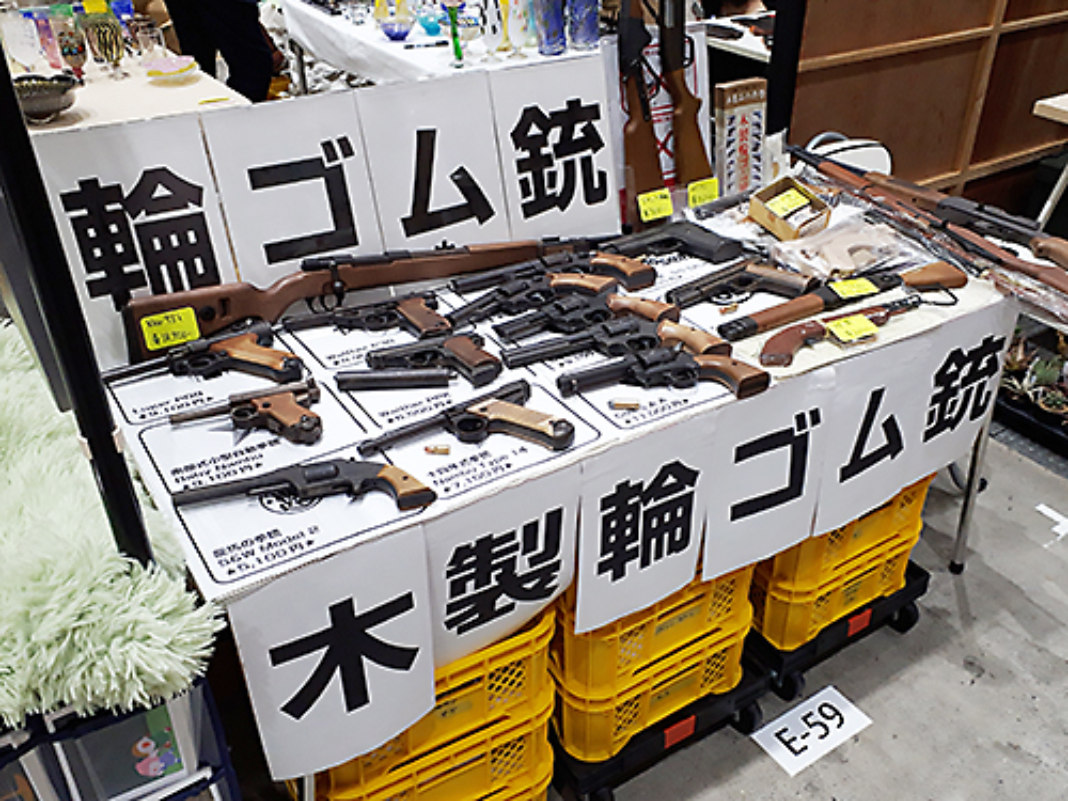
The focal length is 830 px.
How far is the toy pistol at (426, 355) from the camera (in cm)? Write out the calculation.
Opposite edges: (369, 352), (499, 375)
True span ≈ 18.4 cm
Apparent span = √((499 - 369)² + (375 - 352)²) = 132 px
Distance = focal length × true span / apparent span = 830 × 18.4 / 132 = 115.7 cm
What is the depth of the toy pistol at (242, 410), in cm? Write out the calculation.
Opposite edges: (168, 422), (319, 390)
True span ≈ 19.2 cm
Apparent span = √((319 - 168)² + (422 - 390)²) = 154 px
Distance = focal length × true span / apparent span = 830 × 19.2 / 154 = 103.5 cm
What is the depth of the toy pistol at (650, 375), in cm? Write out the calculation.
Opposite edges: (560, 375), (770, 377)
True span ≈ 28.0 cm
Apparent span = √((770 - 560)² + (377 - 375)²) = 210 px
Distance = focal length × true span / apparent span = 830 × 28.0 / 210 = 110.7 cm
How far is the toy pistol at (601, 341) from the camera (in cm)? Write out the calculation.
Opposite edges: (501, 354), (723, 340)
True span ≈ 31.8 cm
Apparent span = √((723 - 501)² + (354 - 340)²) = 222 px
Distance = focal length × true span / apparent span = 830 × 31.8 / 222 = 118.9 cm
